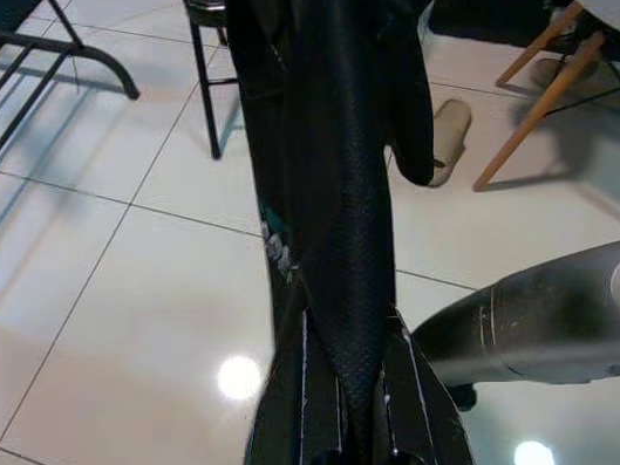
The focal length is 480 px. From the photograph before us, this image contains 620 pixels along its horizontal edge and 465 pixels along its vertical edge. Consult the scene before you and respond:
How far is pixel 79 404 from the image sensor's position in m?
0.865

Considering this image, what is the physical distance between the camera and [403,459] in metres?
0.065

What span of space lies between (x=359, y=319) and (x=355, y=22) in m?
0.074

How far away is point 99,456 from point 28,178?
65.9cm

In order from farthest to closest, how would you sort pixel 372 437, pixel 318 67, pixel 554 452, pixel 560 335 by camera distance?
pixel 554 452, pixel 560 335, pixel 318 67, pixel 372 437

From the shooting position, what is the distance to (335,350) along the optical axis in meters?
0.078

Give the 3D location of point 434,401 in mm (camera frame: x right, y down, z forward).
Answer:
(19, 26, 72)

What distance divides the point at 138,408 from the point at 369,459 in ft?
2.949

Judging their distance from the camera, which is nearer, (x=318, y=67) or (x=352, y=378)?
(x=352, y=378)

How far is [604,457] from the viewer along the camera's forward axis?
0.799m

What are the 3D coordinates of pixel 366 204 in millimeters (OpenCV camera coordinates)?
(11, -5, 90)

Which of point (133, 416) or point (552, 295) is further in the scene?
point (133, 416)

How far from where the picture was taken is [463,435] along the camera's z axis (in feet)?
0.227

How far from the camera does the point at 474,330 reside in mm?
414

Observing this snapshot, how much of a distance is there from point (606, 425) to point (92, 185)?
1153mm

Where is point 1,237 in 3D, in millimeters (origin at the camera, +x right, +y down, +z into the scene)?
(-683, 10, 1037)

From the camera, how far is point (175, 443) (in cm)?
82.6

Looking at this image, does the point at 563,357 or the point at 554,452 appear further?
the point at 554,452

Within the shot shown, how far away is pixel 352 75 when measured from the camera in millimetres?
108

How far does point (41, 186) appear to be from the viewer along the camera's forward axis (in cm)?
109.0

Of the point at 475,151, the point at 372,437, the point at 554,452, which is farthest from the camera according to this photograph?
the point at 475,151

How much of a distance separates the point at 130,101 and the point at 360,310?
1264 mm

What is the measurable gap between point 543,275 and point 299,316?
327mm
